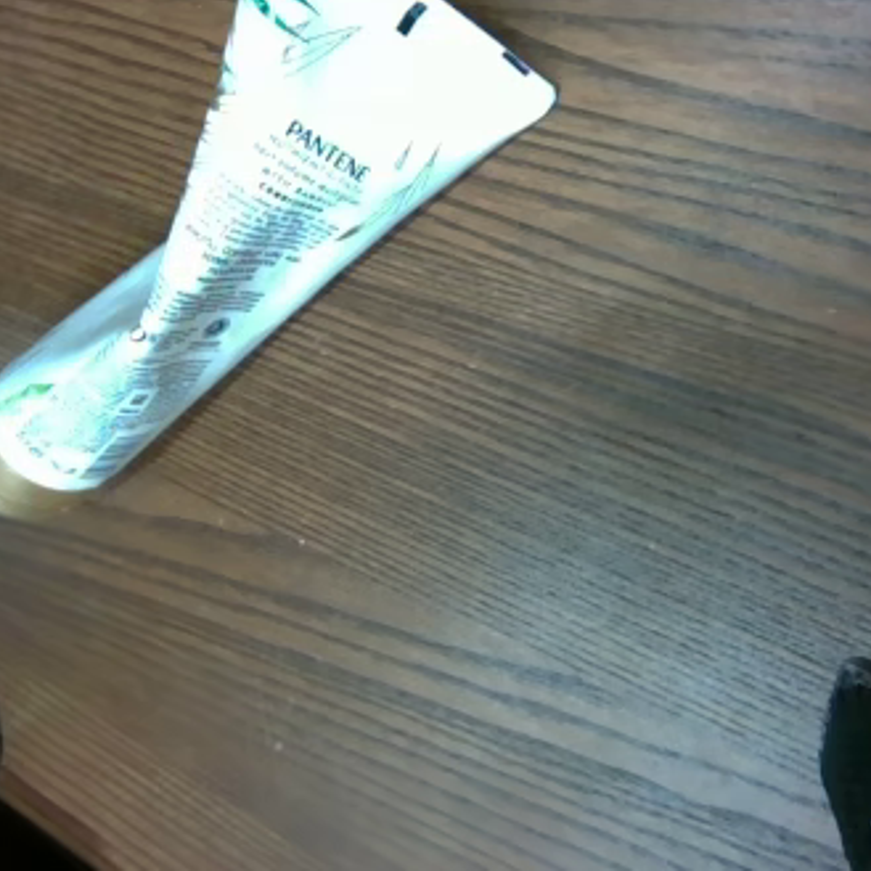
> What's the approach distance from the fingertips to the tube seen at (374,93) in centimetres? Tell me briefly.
About 13.1 cm, forward only.
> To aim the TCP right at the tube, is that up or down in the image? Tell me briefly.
That's a move up.
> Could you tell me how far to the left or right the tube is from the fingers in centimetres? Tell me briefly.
That's 0.8 cm to the left.
